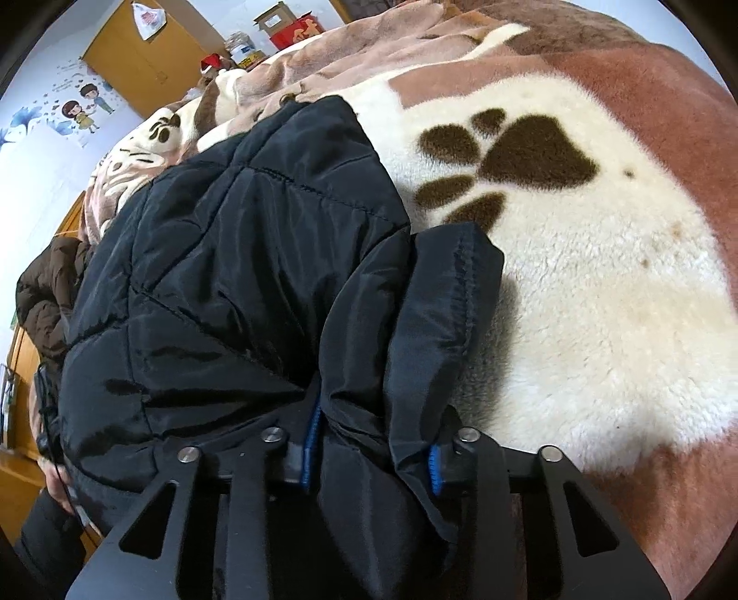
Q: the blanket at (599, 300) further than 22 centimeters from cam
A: Nope
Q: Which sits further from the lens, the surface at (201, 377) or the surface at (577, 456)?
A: Of the surface at (577, 456) and the surface at (201, 377), the more distant from the viewpoint is the surface at (201, 377).
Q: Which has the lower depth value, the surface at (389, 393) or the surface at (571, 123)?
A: In this photo, of the surface at (389, 393) and the surface at (571, 123), the one closer to the camera is the surface at (389, 393).
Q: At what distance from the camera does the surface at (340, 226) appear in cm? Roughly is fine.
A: The depth of the surface at (340, 226) is 11 centimeters.
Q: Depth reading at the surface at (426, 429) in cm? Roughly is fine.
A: The camera sees the surface at (426, 429) at a depth of 8 centimeters.
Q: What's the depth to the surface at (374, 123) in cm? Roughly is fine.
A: The distance from the camera to the surface at (374, 123) is 22 centimeters.
